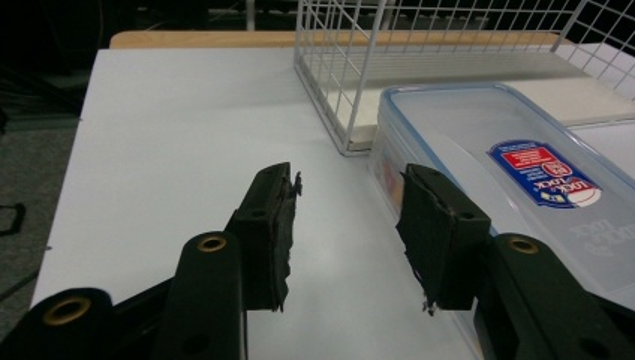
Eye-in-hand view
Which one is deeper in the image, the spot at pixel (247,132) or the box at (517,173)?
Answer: spot at pixel (247,132)
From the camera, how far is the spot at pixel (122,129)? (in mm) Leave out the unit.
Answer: 260
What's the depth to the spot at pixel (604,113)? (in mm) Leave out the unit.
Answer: 364
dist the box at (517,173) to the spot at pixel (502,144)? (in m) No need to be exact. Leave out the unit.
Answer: 0.03
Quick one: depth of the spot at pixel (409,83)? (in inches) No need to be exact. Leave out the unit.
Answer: 14
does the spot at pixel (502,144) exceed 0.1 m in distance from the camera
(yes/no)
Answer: Yes.
